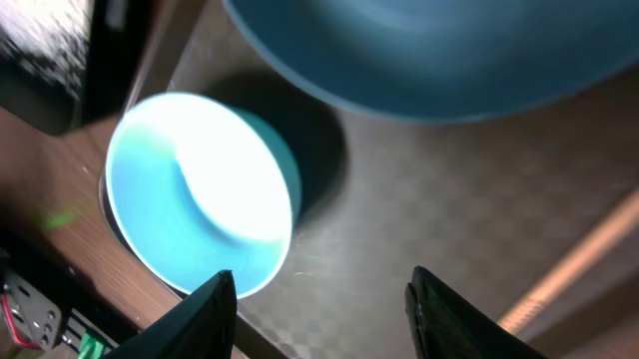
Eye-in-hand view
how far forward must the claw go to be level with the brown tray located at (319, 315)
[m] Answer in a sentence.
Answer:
The axial distance from the jaws to the brown tray located at (319, 315) is 0.10 m.
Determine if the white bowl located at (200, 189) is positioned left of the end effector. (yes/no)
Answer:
yes
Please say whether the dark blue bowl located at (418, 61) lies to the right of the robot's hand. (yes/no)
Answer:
yes
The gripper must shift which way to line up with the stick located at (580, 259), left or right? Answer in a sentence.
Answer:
To grasp the stick located at (580, 259), the jaws have to slide right.
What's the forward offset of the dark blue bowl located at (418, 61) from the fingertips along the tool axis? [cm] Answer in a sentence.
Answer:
Depth-wise, along the approach, the dark blue bowl located at (418, 61) lies in front of the fingers by 9 cm.
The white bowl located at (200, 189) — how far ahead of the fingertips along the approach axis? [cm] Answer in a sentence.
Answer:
The white bowl located at (200, 189) lies ahead of the gripper tips, along the gripper axis, by 13 cm.
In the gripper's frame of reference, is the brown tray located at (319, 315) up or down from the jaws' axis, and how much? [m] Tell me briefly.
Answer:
Shift 0.11 m down.
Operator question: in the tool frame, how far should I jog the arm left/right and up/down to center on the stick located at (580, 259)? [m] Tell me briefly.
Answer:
Go 0.14 m right and 0.04 m down.
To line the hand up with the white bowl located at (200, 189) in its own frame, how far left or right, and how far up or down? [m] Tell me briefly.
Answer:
Move 0.08 m left and 0.03 m down.
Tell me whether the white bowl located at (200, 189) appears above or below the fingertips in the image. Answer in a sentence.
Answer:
In the image, the white bowl located at (200, 189) is above the fingertips.
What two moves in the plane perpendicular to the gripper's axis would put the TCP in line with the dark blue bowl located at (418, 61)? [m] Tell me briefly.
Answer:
Go 0.05 m right and 0.06 m up.
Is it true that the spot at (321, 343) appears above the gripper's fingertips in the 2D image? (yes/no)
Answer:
No.
